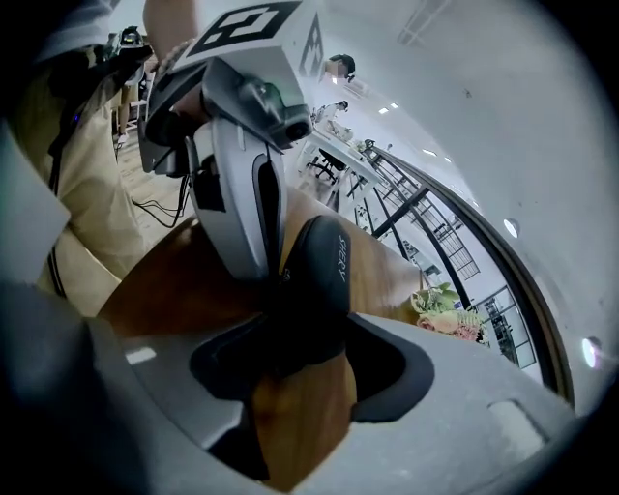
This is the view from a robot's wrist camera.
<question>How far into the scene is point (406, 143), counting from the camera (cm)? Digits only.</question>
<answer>317.0</answer>
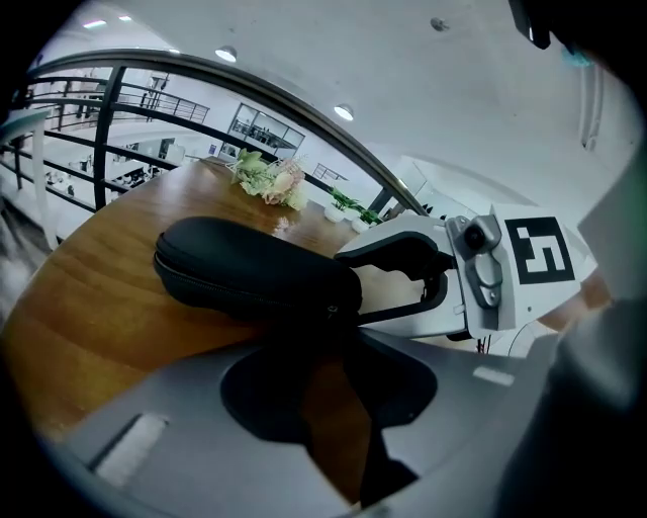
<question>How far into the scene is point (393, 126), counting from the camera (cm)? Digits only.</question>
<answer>241.7</answer>
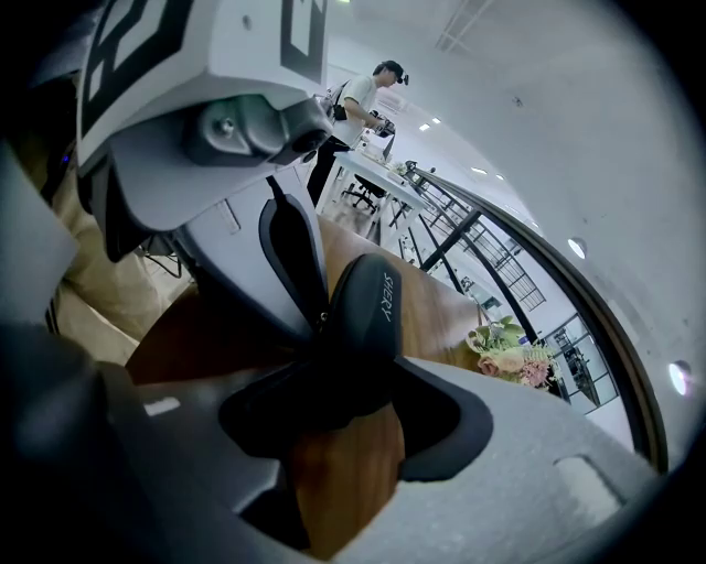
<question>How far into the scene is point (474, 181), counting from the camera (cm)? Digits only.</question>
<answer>338.8</answer>
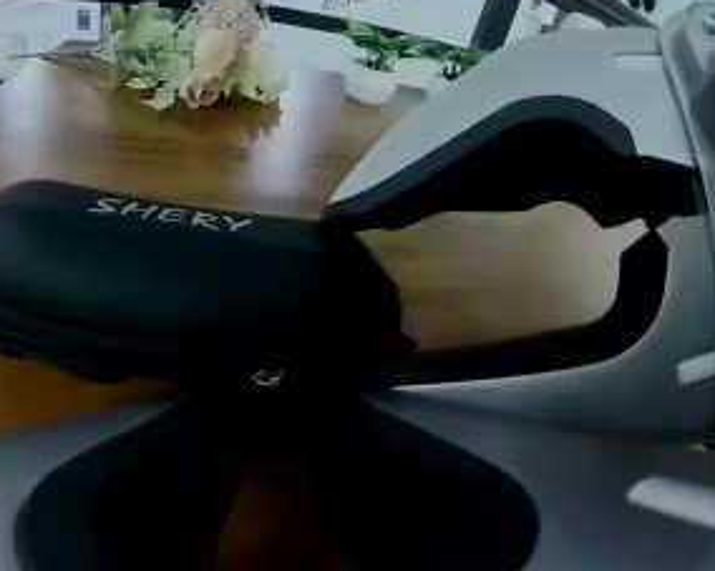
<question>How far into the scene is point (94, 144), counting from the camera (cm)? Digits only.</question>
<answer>20.2</answer>
